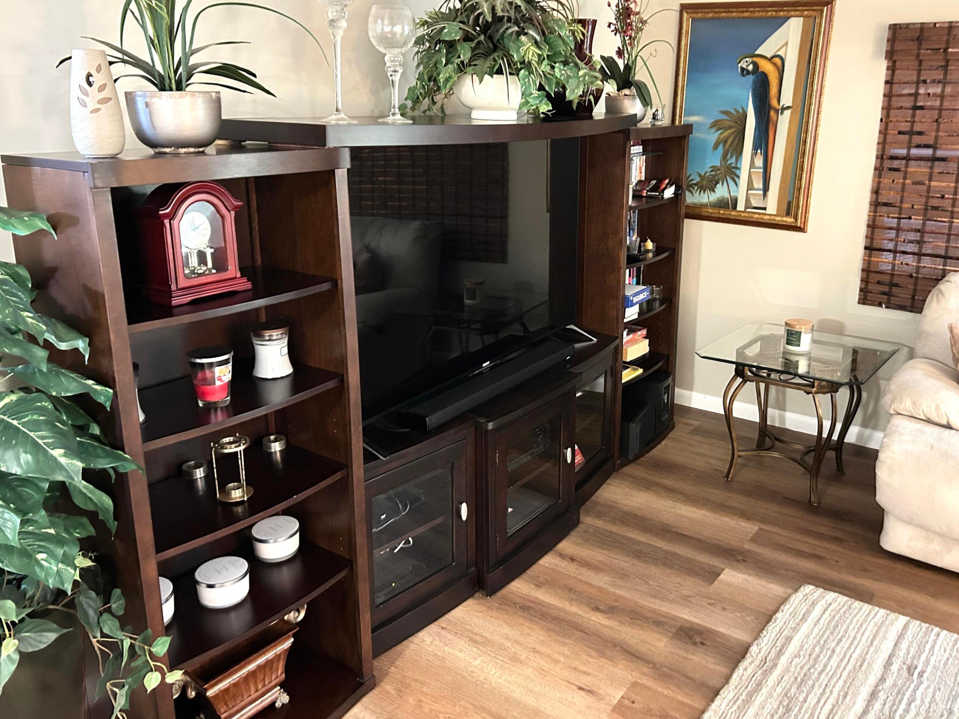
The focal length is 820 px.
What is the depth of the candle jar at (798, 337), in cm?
347.3
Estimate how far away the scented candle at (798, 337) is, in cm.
347.3
